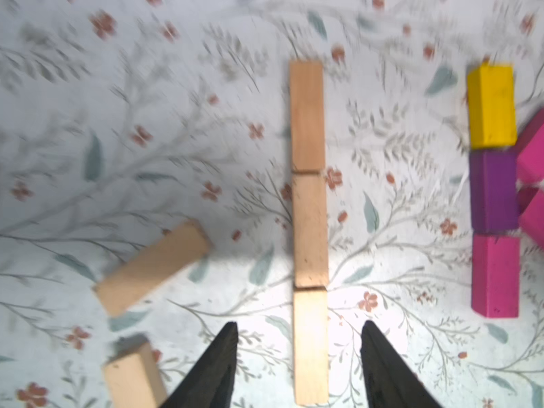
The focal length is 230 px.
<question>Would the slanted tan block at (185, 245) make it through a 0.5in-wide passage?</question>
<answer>no</answer>
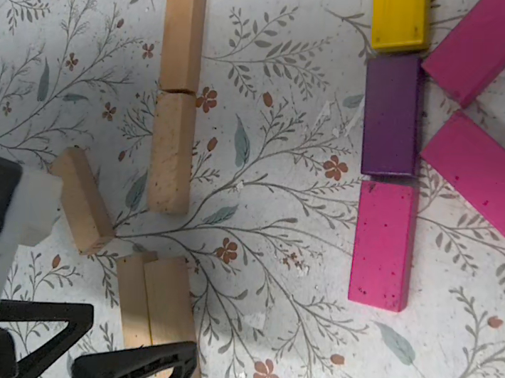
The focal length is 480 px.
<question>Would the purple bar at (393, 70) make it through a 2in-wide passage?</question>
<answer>yes</answer>
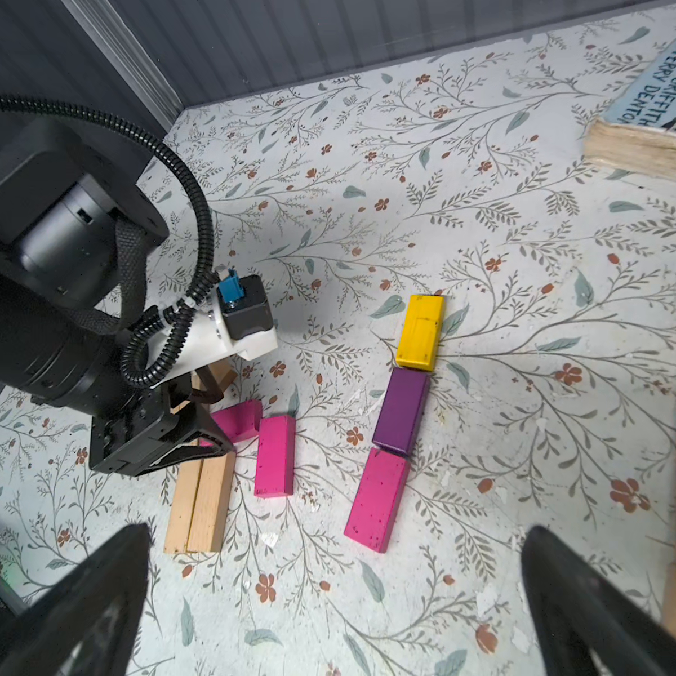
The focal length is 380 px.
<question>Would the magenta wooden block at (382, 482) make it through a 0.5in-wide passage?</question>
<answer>no</answer>
